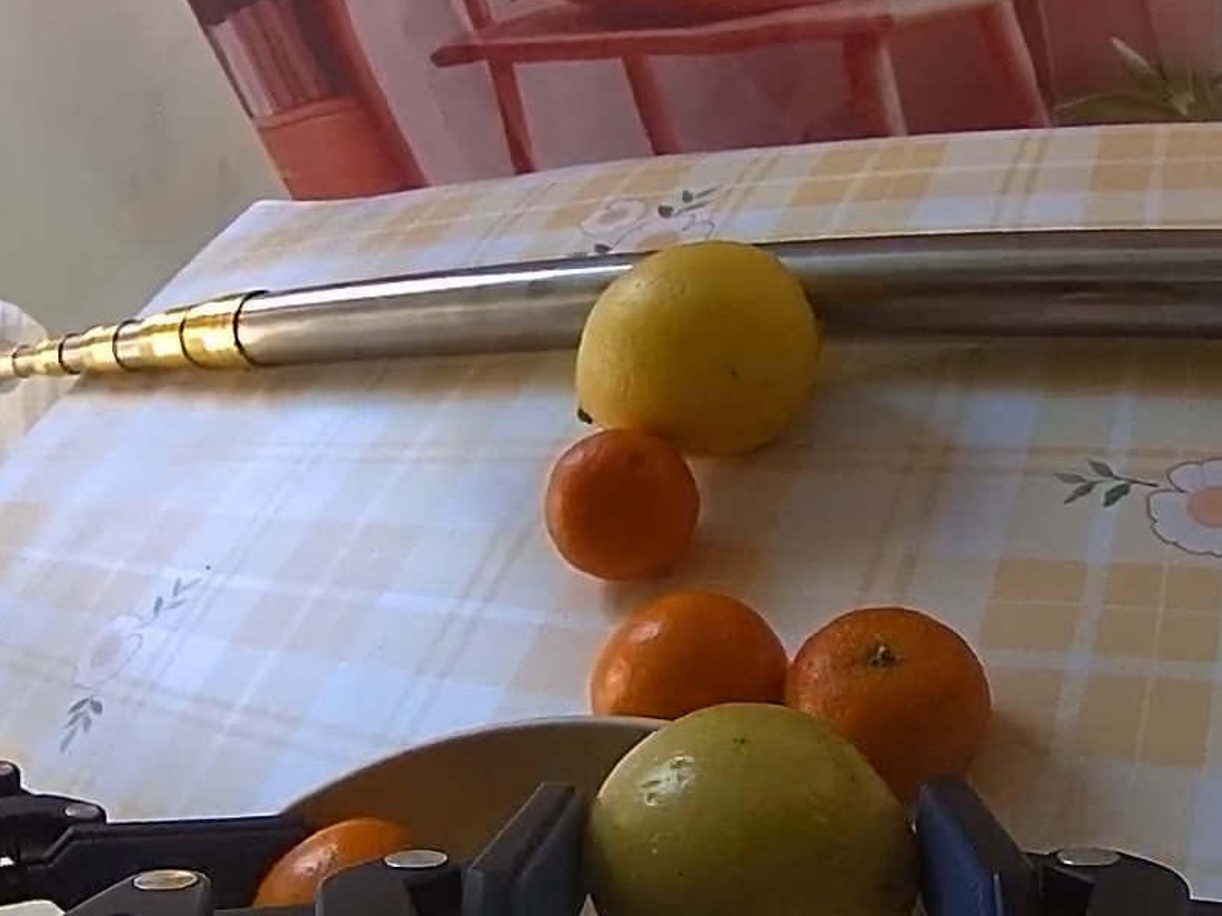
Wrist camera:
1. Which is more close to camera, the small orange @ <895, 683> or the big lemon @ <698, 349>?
small orange
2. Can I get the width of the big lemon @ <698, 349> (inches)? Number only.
2.2
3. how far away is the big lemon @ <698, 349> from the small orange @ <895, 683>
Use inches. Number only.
4.0
